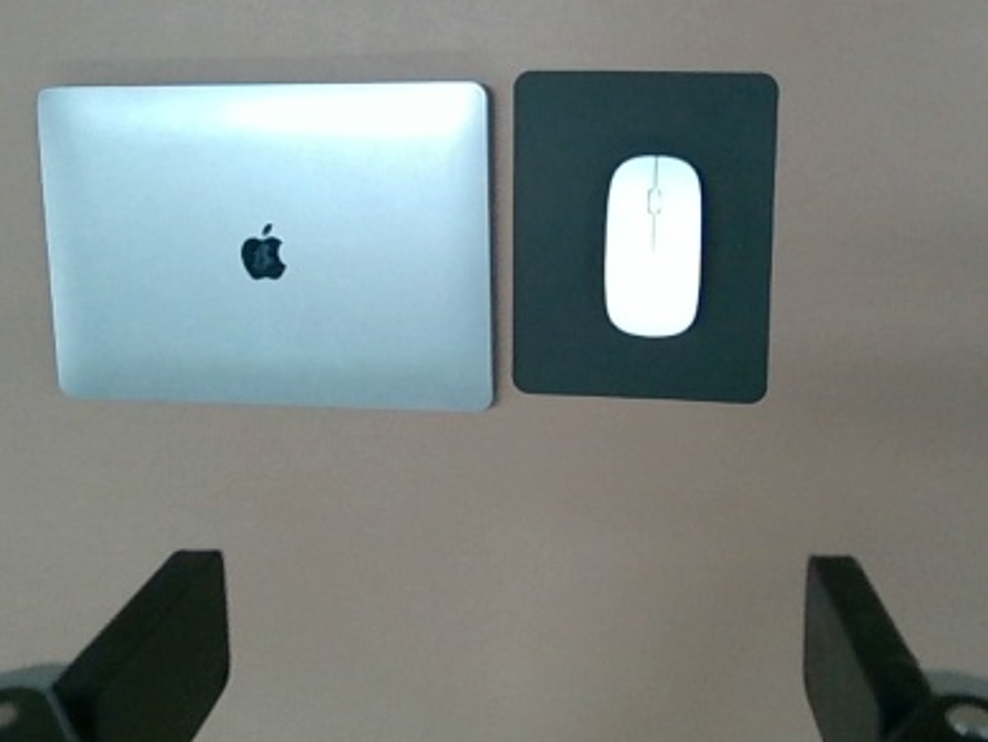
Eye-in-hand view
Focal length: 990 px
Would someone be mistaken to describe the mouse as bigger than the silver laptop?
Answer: yes
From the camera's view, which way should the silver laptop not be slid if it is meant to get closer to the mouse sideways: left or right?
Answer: left
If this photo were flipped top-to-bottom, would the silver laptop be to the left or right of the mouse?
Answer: left
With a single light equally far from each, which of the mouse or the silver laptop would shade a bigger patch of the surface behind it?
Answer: the silver laptop
